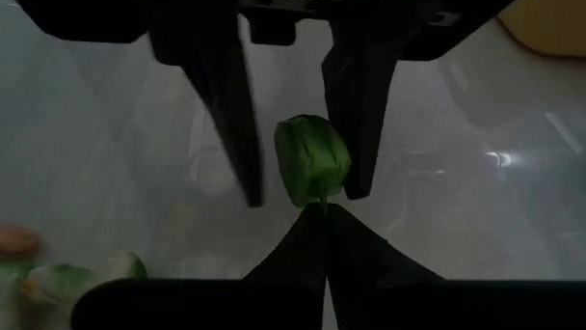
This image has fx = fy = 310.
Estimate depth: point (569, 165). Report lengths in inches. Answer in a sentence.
Relative to the camera, point (569, 165) sits at a depth of 8in.
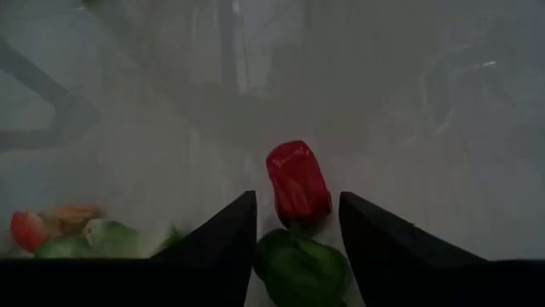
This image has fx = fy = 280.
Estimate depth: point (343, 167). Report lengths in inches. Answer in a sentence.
Relative to the camera, point (343, 167) sits at a depth of 5in.
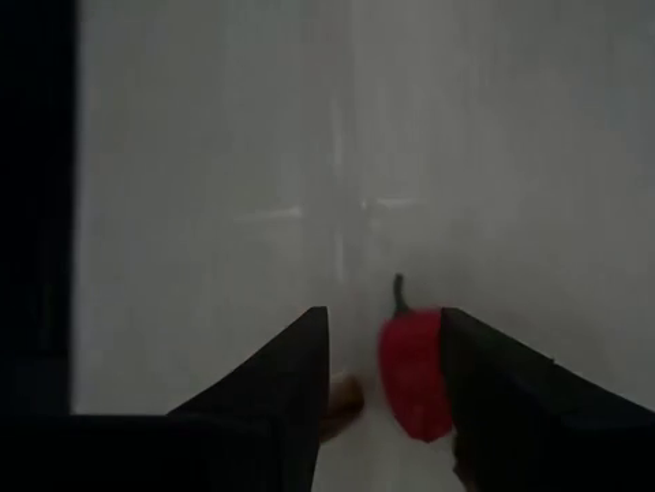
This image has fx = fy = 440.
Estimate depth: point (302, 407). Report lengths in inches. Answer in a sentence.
Relative to the camera, point (302, 407) sits at a depth of 3in.
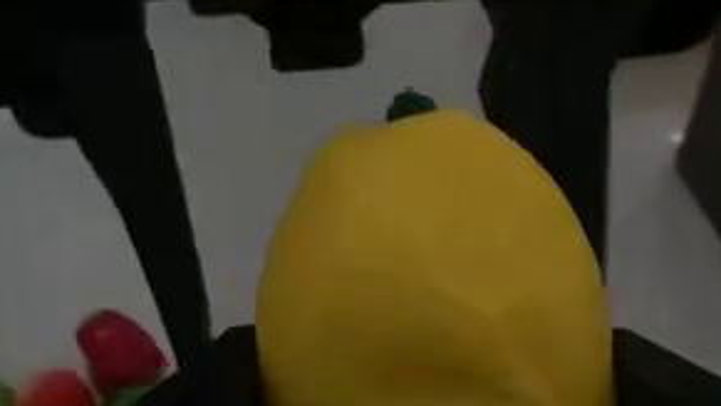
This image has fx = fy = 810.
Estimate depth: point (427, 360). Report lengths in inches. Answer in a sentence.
Relative to the camera, point (427, 360) sits at a depth of 3in.
